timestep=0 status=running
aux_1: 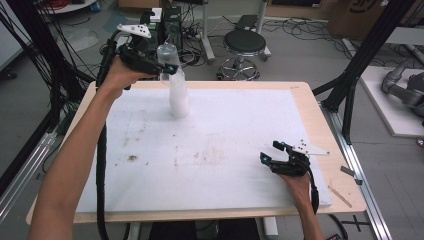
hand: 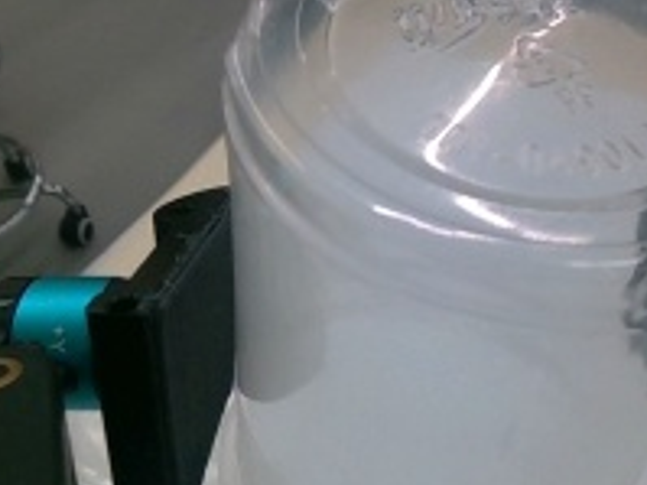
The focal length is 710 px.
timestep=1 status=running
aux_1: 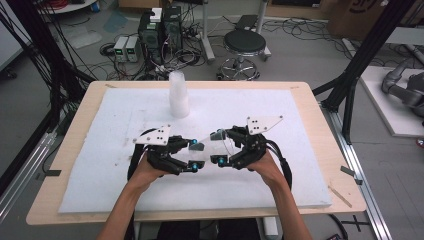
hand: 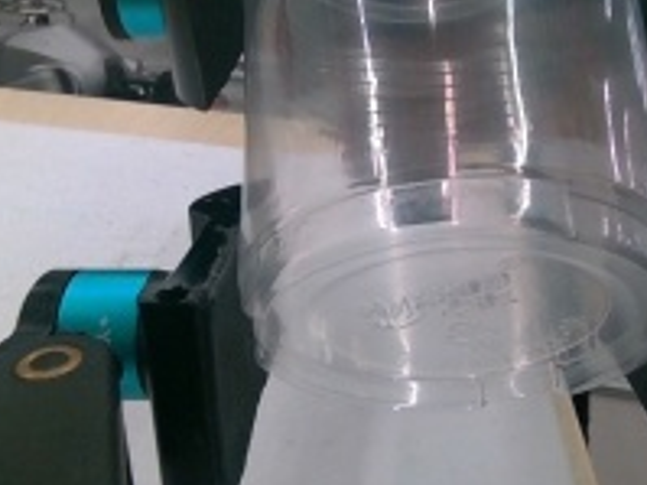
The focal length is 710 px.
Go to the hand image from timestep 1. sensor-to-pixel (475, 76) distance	0.08 meters
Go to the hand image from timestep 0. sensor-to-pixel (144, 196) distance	1.44 meters
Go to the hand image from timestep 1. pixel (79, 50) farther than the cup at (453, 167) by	1.89 meters
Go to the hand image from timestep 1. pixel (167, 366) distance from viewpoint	0.09 meters
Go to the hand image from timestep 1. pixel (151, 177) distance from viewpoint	0.47 meters
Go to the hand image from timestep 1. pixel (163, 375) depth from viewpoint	0.09 meters
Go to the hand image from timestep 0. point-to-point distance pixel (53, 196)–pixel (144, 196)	0.19 meters
